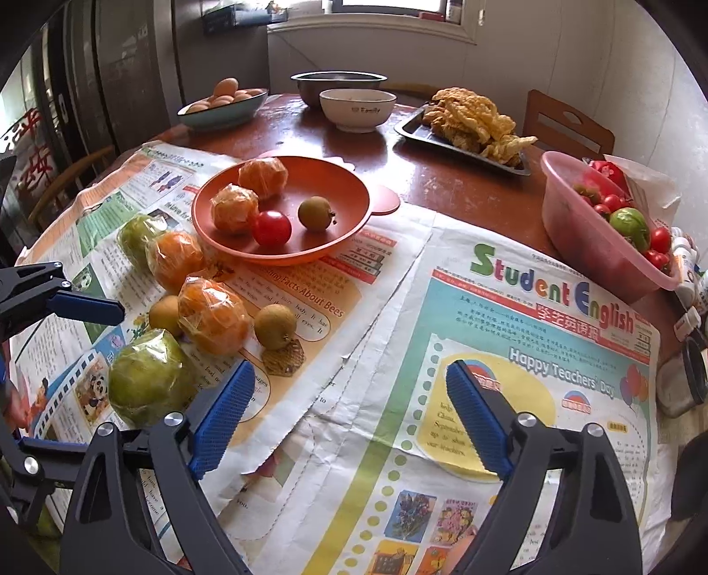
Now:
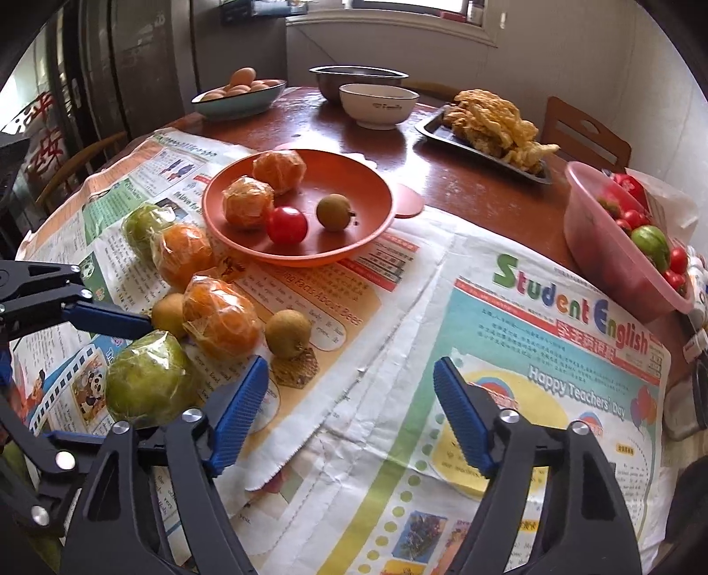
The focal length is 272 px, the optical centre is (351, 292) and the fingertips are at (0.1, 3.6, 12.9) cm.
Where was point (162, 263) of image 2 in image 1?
[157, 268]
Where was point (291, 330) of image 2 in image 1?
[278, 322]
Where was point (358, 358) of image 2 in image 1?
[342, 346]
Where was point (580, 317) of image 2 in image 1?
[560, 300]
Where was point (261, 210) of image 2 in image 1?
[247, 215]
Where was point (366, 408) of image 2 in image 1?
[351, 393]
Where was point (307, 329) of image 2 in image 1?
[293, 321]
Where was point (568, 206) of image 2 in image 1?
[545, 195]
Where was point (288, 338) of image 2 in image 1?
[275, 331]
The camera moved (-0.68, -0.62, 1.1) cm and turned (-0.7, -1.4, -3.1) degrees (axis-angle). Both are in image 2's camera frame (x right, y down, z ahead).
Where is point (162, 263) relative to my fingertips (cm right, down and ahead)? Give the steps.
In image 1: (157, 268)
Lens distortion: too large to triangulate
Depth by eye: about 13.1 cm
Right of the camera: about -11.0 cm
Down from the camera: about -1.7 cm
From the fingertips = (right, down, depth) - fingertips = (-11.0, -1.7, 13.1) - (0.1, 3.6, 12.9) = (-11.1, -5.3, 0.2) cm
Between the fingers? no
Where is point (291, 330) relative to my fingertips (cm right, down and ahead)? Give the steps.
In image 1: (278, 322)
Lens distortion: small
Corrected for the turn = (278, 322) rotated by (0.7, 1.4, 3.1) degrees = (284, 315)
Parallax in y = 315 - 330 = -15 px
Pixels from centre = 315 - 292 = 23 px
Depth = (focal length * move down - pixels from centre * move ahead) / parallax = (272 * (-0.62) - 23 * 1.1) / (-15) = (-168.64 - 25.3) / (-15) = -193.94 / (-15) = 12.9 cm
Right of the camera = (x - centre x) * depth / focal length = (291 - 351) * 12.9 / 272 = -2.8 cm
Down from the camera = (y - centre y) * depth / focal length = (330 - 292) * 12.9 / 272 = 1.8 cm
From the fingertips = (right, down, depth) - fingertips = (-2.8, 1.8, 12.9) - (0.1, 3.6, 12.9) = (-2.9, -1.8, 0.0) cm
Between the fingers? maybe
